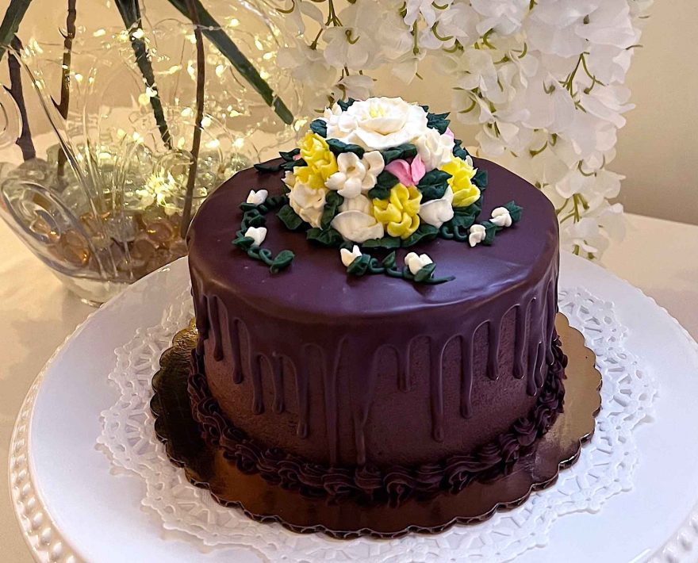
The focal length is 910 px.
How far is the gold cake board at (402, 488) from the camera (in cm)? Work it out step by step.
Endpoints: (152, 423), (600, 409)
Real size ≈ 20.6 cm
Size in the image = sqrt((600 - 152)^2 + (423 - 409)^2) = 448 px
Depth = focal length * real size / size in the image = 910 * 20.6 / 448 = 41.8 cm
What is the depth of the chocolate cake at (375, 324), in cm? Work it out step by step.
Endpoints: (375, 97), (375, 502)
Real size ≈ 18.5 cm
Size in the image = 502 - 97 = 405 px
Depth = focal length * real size / size in the image = 910 * 18.5 / 405 = 41.6 cm
